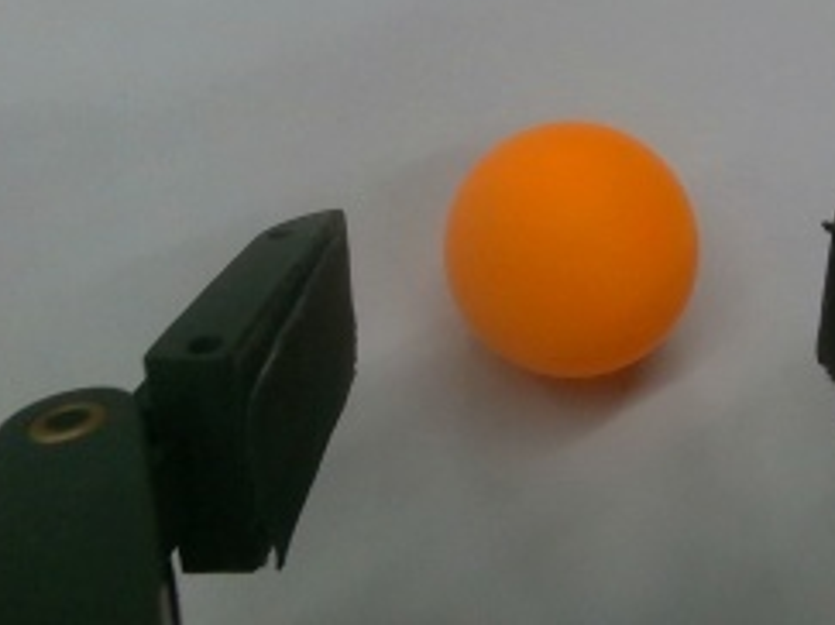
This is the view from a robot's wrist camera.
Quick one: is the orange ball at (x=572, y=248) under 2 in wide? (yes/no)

yes

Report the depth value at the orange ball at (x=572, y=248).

around 10.5 cm

